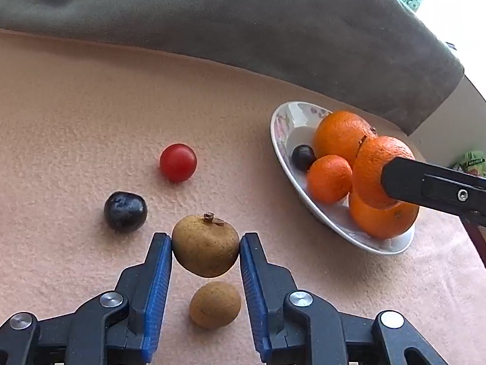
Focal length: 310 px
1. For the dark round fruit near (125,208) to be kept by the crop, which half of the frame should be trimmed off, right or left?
right
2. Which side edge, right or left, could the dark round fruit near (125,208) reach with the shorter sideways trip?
left
